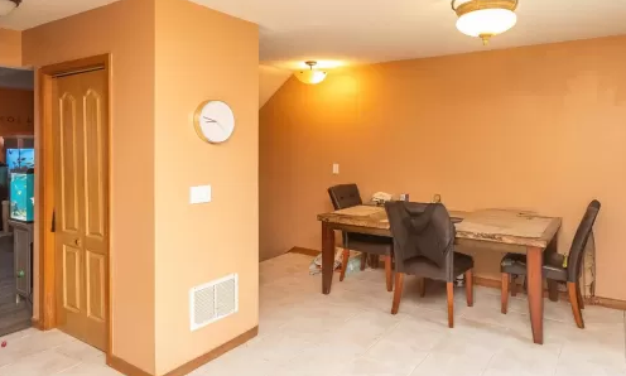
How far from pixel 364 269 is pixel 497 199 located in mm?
1643

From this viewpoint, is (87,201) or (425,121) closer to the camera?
(87,201)

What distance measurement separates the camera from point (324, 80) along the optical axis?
5464 mm

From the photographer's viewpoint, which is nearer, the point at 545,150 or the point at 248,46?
the point at 248,46

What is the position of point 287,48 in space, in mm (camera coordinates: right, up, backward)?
(-236, 1301, -4230)

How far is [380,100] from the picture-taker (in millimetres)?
5063

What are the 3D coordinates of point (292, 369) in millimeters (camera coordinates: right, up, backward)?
(-127, -1135, -2875)

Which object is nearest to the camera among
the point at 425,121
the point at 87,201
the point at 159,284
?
the point at 159,284

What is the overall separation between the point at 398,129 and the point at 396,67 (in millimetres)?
670

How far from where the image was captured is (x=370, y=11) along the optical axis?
3.08 m

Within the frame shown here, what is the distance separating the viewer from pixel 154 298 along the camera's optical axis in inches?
105

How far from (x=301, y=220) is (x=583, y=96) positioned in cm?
337

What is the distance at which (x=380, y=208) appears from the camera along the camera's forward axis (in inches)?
180

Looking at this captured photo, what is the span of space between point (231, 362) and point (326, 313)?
3.50 ft

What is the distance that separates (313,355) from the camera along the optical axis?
3.07 m

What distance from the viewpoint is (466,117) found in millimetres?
4516

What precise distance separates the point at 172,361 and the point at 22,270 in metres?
2.17

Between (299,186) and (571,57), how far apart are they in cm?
327

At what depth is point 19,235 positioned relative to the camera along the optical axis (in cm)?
403

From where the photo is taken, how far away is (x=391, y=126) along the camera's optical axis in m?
5.02

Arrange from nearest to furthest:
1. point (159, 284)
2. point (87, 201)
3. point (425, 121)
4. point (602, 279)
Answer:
point (159, 284), point (87, 201), point (602, 279), point (425, 121)

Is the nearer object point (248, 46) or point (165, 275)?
point (165, 275)

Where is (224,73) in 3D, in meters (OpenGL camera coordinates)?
(-0.58, 0.75, -3.00)
